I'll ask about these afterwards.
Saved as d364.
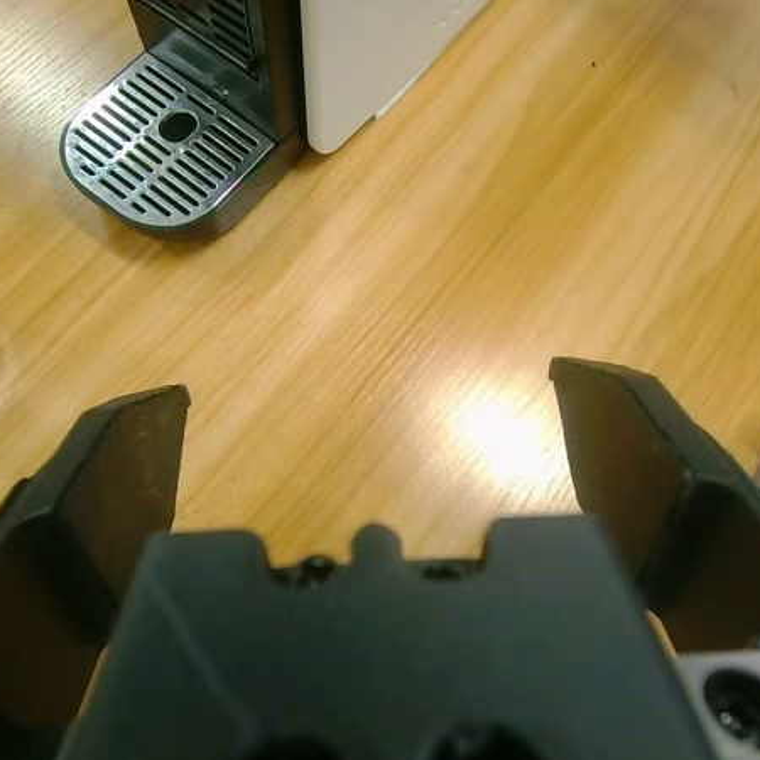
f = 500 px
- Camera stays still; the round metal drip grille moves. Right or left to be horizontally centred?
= right
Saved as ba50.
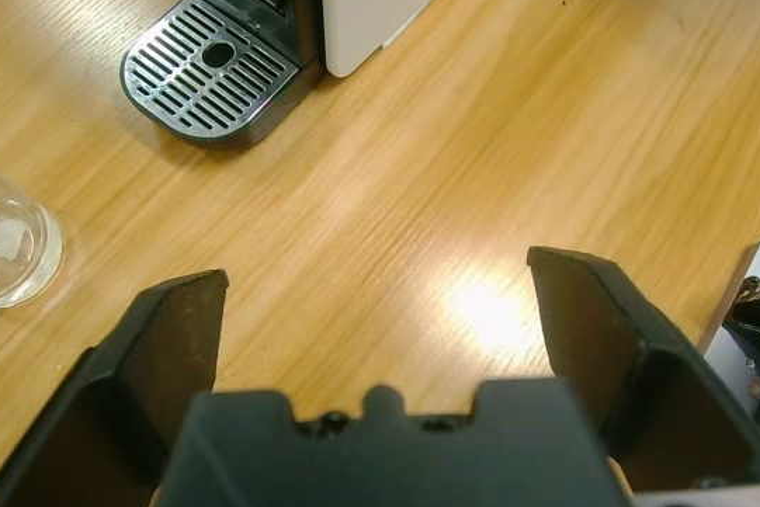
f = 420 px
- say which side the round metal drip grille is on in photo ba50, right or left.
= left
